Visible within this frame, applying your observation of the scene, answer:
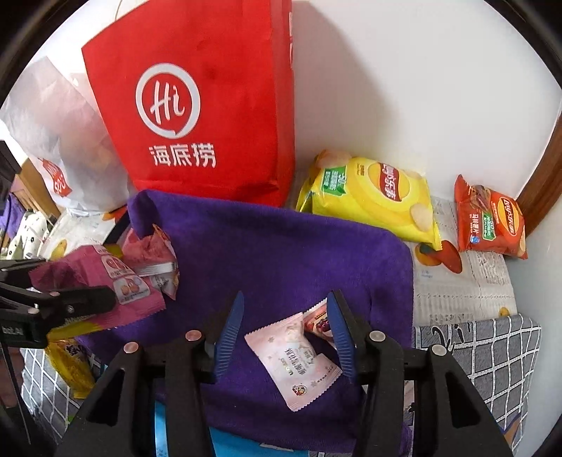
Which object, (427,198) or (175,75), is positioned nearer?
(175,75)

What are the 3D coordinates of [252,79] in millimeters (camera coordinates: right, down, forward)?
(-25, -122, 132)

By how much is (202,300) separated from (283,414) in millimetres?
131

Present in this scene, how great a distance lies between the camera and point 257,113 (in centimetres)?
15.6

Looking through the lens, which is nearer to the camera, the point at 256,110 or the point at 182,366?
the point at 182,366

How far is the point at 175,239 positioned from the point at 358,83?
0.970 ft

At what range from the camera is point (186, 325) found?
181mm

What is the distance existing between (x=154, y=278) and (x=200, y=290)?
0.162 ft

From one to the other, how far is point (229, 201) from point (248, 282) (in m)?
0.09

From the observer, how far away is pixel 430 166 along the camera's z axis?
266 millimetres

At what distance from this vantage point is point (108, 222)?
0.883 feet

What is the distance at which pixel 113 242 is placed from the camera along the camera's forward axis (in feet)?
0.72

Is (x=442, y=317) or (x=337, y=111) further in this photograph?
(x=337, y=111)

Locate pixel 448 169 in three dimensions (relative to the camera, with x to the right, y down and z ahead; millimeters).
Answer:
(259, -111, 261)

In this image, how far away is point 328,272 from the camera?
0.21 meters

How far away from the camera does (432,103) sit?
7.50 inches

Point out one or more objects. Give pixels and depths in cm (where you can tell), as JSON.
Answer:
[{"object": "red-orange chip bag", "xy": [491, 221]}, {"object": "white plastic bag", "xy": [58, 141]}, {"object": "purple towel", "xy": [281, 253], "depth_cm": 22.7}, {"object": "yellow chip bag", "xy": [367, 197], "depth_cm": 23.0}, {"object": "red tote bag", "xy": [203, 105], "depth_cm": 15.6}, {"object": "small pale pink packet", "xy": [294, 351], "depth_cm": 15.4}]

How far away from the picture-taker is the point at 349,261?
0.708 feet
